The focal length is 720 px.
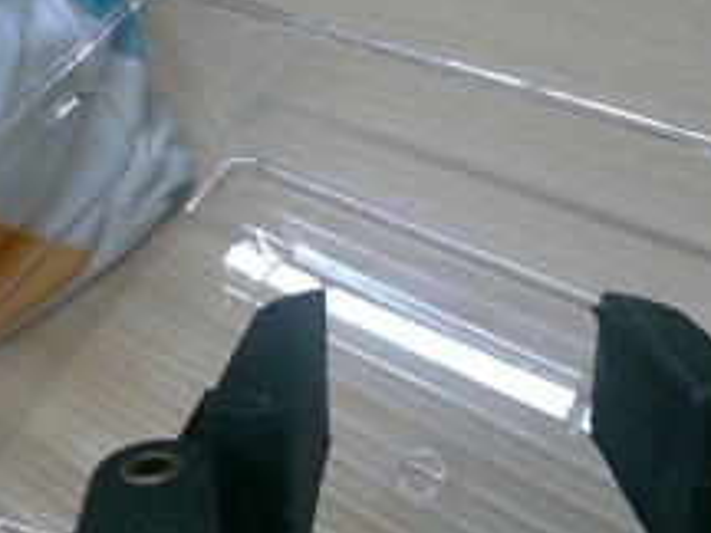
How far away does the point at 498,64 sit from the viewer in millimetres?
286

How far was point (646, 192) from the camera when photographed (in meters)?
0.238

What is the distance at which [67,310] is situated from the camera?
25.7 cm

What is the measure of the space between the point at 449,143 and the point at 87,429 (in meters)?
0.159

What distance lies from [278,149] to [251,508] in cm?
22.0

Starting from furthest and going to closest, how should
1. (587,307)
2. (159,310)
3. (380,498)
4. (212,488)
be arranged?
(159,310) > (587,307) > (380,498) > (212,488)

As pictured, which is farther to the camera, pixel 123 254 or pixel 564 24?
pixel 564 24

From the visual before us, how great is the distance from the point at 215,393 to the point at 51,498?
17.1cm

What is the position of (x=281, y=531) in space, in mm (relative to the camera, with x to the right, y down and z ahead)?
(-8, 28, 74)

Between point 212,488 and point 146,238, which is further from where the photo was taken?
point 146,238

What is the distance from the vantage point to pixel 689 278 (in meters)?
0.217

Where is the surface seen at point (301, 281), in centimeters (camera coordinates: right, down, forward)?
(-1.8, 0.5, 24.5)

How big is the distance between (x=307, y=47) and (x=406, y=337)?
0.149m

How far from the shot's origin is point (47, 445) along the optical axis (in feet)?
0.749

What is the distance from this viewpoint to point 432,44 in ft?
0.981

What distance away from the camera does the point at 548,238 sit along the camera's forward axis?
0.235 m

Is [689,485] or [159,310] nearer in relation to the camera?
[689,485]

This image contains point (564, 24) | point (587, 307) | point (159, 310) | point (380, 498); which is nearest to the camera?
point (380, 498)

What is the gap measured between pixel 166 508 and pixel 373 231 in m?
0.191

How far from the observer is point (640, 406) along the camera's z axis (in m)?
0.085

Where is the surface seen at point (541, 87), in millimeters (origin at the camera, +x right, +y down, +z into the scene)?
(72, -69, 274)

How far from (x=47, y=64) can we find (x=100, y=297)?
8.1 cm

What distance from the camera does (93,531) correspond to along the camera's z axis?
0.061 meters
